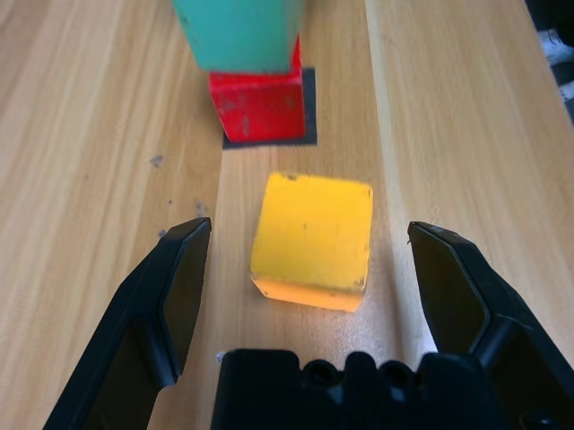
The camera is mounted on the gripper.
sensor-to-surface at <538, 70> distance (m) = 0.180
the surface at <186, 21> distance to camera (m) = 0.121
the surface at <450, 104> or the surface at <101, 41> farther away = surface at <101, 41>
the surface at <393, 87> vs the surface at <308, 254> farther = surface at <393, 87>
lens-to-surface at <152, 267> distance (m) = 0.089
